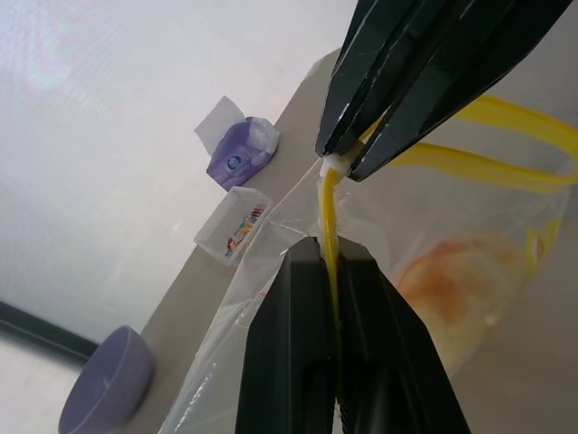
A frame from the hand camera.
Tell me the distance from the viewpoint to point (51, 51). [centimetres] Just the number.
68.7
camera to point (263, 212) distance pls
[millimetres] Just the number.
502
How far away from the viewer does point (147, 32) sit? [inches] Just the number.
30.1
